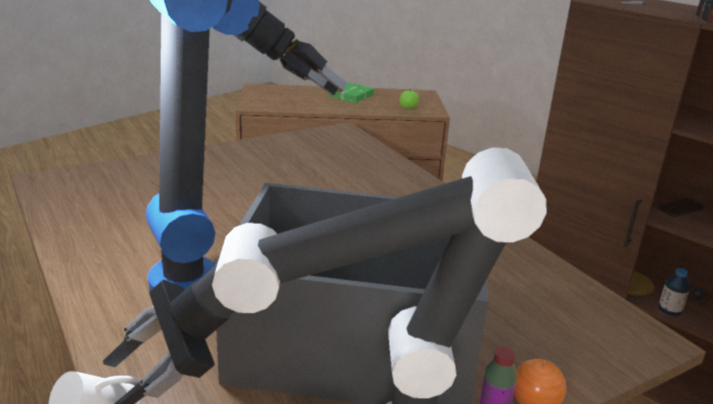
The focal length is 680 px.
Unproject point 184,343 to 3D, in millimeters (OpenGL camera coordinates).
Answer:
(-223, -183, -881)

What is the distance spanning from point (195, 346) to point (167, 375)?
0.051 m

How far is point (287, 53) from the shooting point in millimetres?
1276

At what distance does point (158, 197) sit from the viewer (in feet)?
4.166

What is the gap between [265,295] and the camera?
0.875m

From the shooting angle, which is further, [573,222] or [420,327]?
[573,222]

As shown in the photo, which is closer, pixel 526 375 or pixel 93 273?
pixel 526 375

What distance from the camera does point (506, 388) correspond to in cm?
101.5

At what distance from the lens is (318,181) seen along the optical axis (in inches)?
70.21

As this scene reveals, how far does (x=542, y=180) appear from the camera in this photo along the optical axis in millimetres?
2147

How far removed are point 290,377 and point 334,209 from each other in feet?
1.070

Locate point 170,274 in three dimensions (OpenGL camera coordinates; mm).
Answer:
(-348, -136, -1274)

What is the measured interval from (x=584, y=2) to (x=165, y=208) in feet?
4.328

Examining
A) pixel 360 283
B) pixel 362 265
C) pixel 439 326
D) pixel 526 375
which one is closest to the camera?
pixel 439 326

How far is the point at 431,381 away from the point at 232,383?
357 mm

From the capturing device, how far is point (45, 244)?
4.720ft

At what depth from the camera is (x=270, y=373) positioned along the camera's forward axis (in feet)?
3.504

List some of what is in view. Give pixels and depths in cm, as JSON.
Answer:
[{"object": "bottle", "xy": [498, 387], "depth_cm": 101.5}, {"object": "mug", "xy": [91, 400], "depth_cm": 91.2}]
